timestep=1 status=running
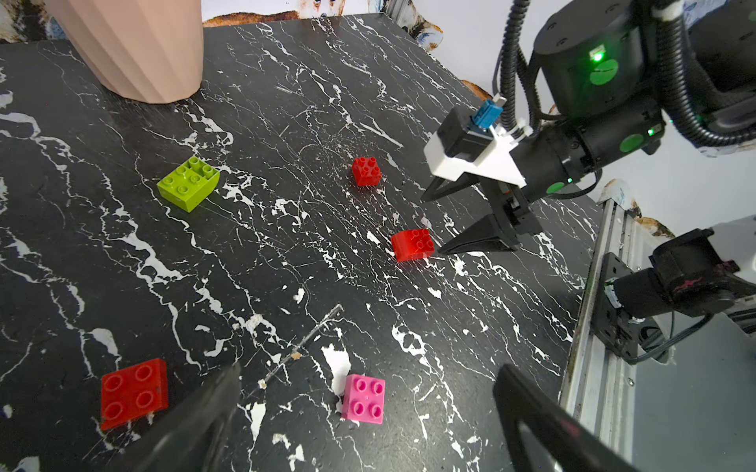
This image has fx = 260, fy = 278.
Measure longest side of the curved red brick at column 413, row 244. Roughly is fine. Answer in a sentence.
Physically, the curved red brick at column 413, row 244 is about 50 mm in length.
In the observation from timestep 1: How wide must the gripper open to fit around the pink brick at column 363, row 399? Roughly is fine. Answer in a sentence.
The real-world width of the pink brick at column 363, row 399 is close to 36 mm.
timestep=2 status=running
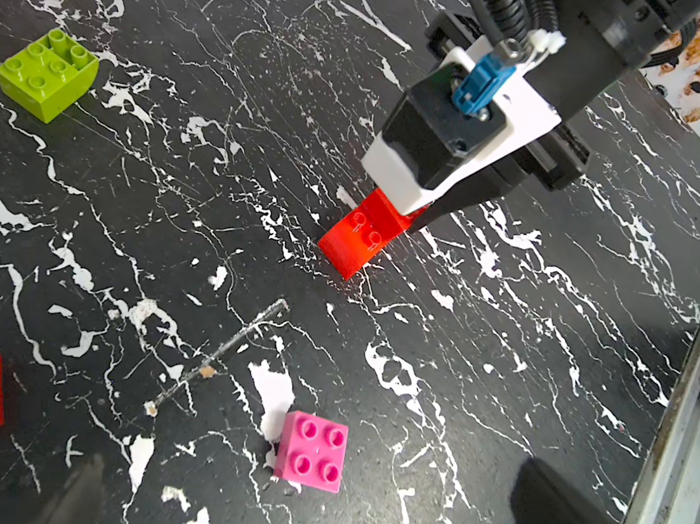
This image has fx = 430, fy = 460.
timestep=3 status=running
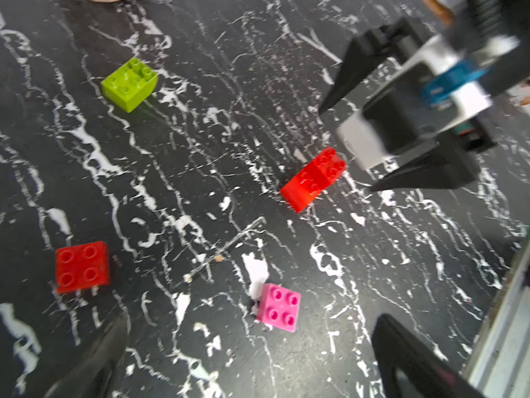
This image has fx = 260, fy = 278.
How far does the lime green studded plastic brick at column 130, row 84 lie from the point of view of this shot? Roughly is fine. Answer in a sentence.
The camera sees the lime green studded plastic brick at column 130, row 84 at a depth of 266 mm.
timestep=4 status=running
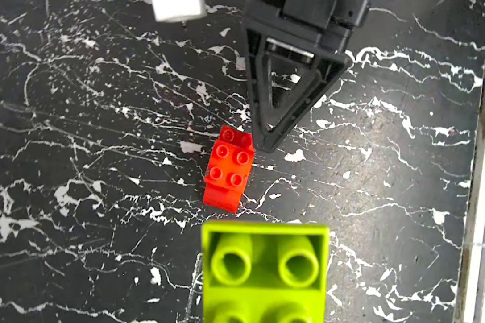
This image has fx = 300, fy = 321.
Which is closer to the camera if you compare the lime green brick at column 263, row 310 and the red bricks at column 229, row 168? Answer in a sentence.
Checking the lime green brick at column 263, row 310 against the red bricks at column 229, row 168, the one with less depth is the lime green brick.
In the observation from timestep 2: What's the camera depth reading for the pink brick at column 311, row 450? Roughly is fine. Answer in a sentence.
The camera is separated from the pink brick at column 311, row 450 by 224 mm.
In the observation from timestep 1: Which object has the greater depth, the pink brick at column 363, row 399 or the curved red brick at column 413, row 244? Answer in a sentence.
Comparing the curved red brick at column 413, row 244 and the pink brick at column 363, row 399, the more distant object is the curved red brick.
